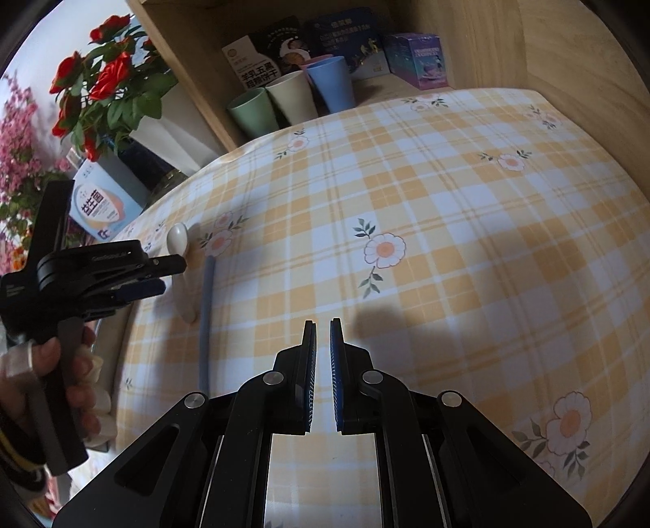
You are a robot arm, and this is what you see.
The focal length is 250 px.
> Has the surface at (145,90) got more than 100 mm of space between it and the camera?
yes
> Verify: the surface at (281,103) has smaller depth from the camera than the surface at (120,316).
no
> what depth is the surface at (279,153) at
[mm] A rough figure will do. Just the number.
321
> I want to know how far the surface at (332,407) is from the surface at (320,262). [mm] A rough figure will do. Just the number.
106
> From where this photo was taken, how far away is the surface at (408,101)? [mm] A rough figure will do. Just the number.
299
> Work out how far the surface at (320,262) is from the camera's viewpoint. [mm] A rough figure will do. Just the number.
192
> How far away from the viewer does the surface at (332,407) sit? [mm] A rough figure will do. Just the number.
130
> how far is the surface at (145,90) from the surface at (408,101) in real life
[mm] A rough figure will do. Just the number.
381
